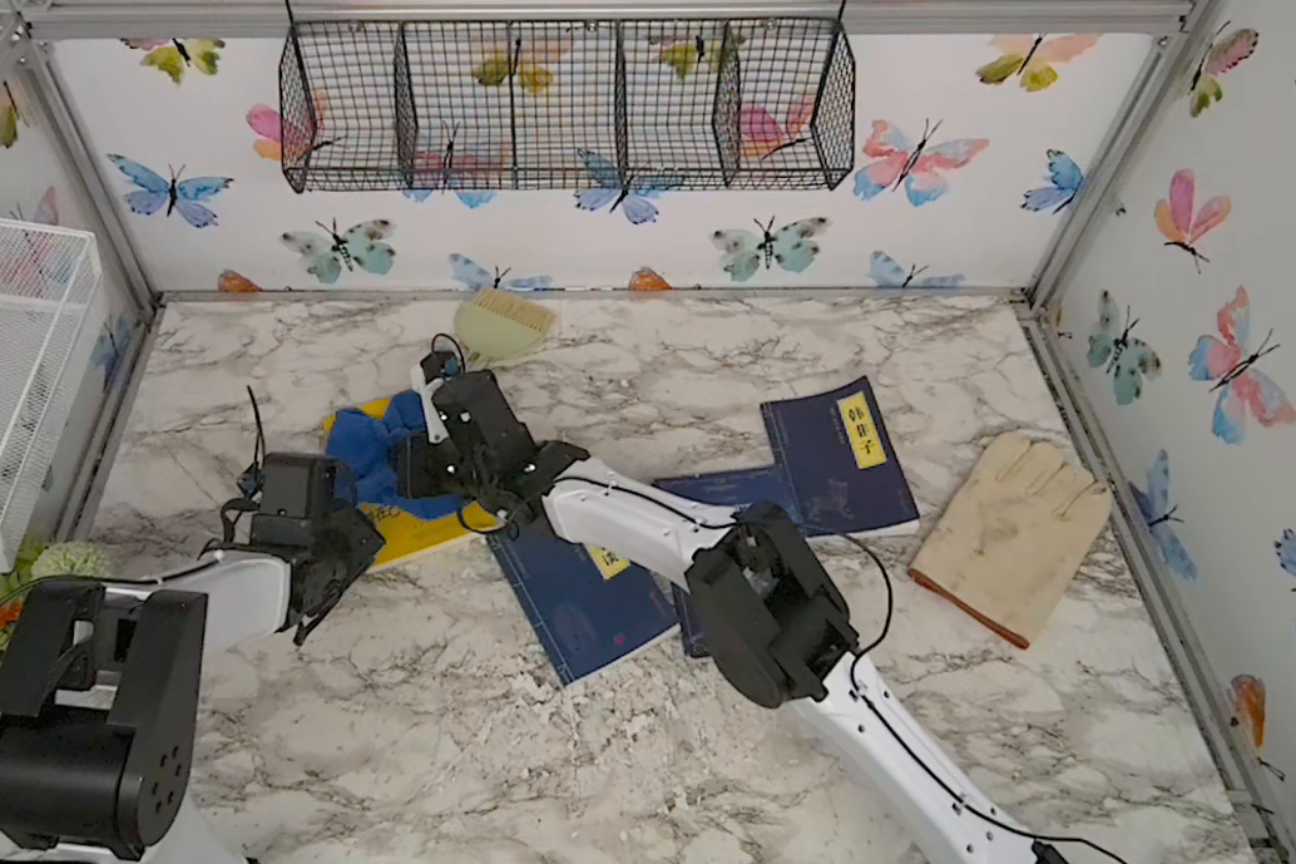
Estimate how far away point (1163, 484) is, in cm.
104.1
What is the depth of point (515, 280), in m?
1.268
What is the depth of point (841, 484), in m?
1.038
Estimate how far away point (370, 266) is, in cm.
124.1
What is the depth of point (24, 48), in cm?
94.7
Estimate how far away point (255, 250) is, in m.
1.234
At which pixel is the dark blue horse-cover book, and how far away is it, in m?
(832, 449), 1.069 m
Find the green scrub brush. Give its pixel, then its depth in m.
(503, 326), 1.199 m
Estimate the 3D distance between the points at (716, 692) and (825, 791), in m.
0.126
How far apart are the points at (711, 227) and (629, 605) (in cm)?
50.8
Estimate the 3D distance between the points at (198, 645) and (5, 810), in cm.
11.3
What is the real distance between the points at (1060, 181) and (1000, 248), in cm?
11.4
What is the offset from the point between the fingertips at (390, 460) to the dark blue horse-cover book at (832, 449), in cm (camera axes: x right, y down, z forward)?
49.7, -1.1, 2.3
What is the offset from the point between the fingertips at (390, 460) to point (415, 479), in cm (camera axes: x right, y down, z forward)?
4.1, 1.1, -9.7
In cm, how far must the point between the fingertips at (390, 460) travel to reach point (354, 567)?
18.5
